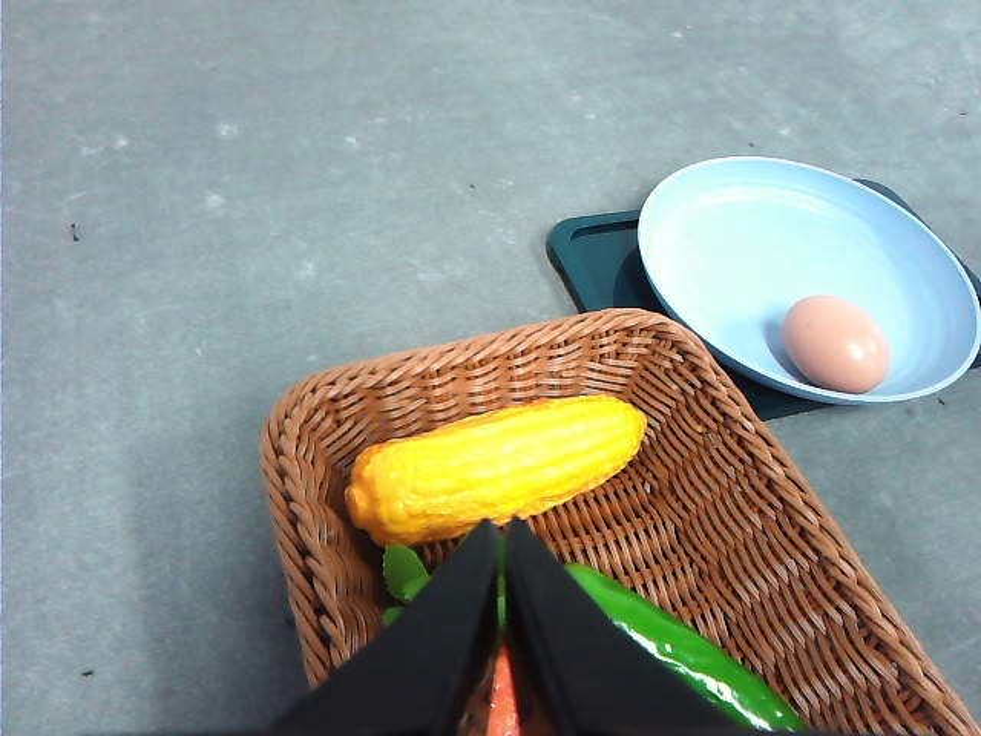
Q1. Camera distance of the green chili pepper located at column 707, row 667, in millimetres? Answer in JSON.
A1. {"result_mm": 253}

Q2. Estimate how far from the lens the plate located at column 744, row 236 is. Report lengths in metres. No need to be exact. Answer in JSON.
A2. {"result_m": 0.47}

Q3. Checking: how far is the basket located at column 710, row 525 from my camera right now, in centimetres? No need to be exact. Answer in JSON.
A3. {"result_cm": 31}

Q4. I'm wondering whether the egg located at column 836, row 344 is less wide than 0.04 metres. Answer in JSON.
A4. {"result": false}

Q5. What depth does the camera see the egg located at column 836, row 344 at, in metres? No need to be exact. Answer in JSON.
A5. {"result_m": 0.38}

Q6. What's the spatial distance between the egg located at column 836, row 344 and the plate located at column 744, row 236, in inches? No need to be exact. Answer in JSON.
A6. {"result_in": 5}

